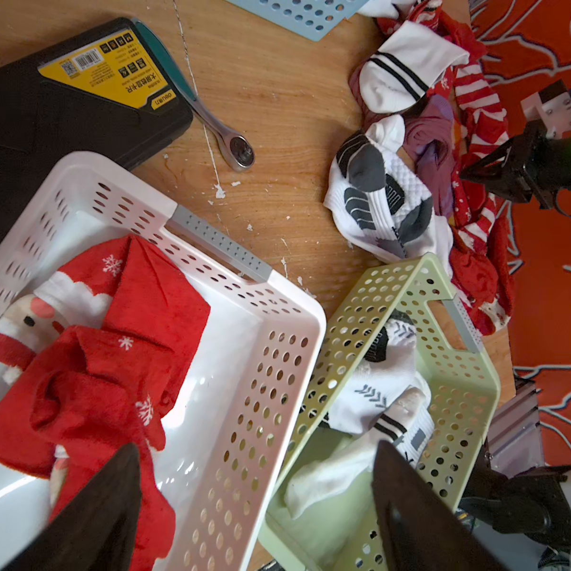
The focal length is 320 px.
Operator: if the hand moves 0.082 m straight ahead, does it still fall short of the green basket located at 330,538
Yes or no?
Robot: Yes.
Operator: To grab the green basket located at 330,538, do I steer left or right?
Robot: Right.
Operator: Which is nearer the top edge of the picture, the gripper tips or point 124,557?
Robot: The gripper tips.
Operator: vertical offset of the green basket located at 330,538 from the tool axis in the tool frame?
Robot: 0.309 m down.
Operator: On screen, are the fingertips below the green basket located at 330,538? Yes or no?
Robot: No.
